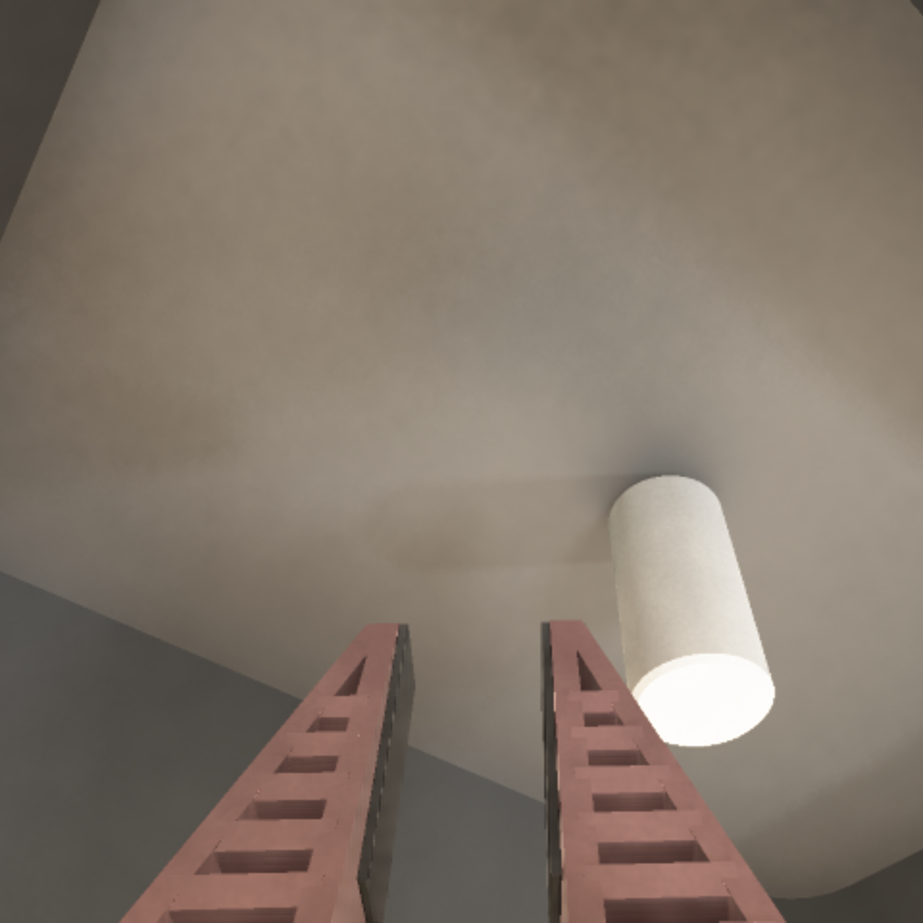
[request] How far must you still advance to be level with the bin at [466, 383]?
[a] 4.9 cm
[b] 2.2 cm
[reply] a
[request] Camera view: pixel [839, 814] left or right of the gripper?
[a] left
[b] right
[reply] b
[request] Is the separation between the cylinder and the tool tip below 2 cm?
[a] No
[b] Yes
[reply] a
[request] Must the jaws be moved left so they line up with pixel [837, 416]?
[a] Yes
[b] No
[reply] b
